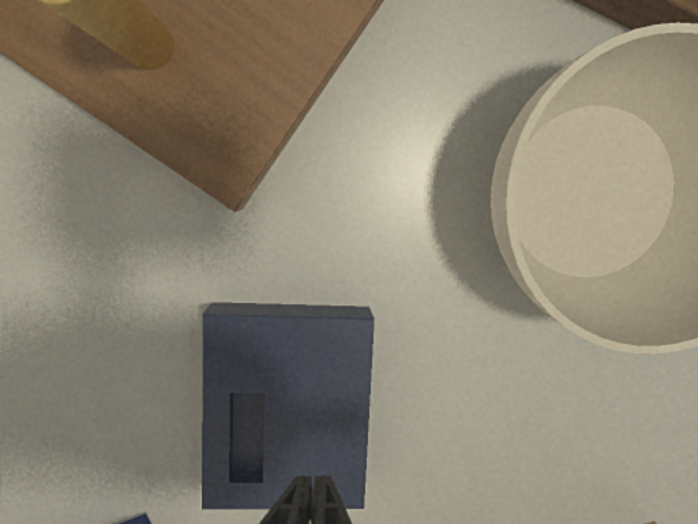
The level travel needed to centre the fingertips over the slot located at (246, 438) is 23mm.
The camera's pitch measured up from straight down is 10 degrees.
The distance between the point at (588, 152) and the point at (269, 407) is 138mm.
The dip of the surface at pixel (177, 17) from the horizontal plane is 0 degrees.
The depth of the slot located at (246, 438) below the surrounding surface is 7mm.
